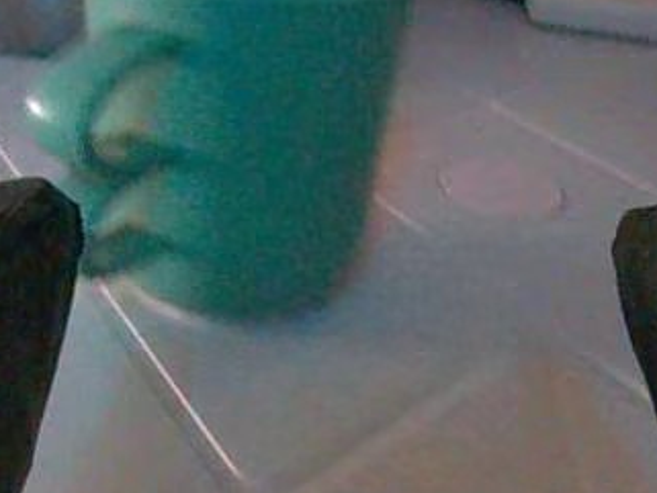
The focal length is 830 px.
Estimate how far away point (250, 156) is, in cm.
17.9
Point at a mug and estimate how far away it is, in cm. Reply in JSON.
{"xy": [250, 105], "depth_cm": 17.3}
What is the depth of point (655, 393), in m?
0.091
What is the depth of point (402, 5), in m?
0.181
